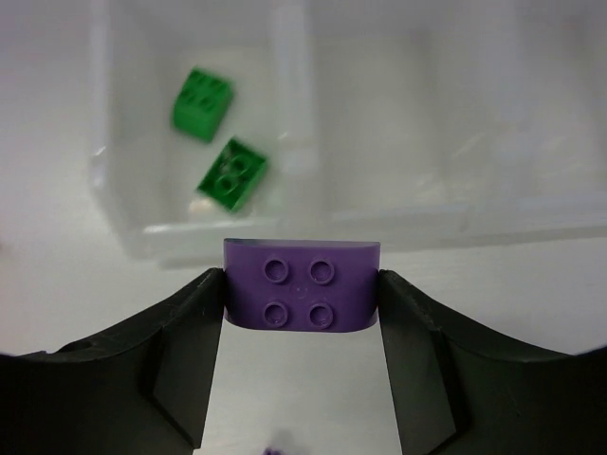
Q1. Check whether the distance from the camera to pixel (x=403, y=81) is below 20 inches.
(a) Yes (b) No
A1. a

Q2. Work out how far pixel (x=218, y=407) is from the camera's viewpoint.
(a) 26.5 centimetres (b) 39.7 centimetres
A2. a

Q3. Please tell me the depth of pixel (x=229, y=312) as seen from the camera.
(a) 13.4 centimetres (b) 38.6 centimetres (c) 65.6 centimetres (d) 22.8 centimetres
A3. a

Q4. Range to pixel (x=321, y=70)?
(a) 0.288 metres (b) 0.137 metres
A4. a

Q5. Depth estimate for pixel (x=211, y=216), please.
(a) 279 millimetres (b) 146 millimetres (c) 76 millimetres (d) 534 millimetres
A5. a

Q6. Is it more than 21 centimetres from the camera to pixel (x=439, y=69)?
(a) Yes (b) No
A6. a

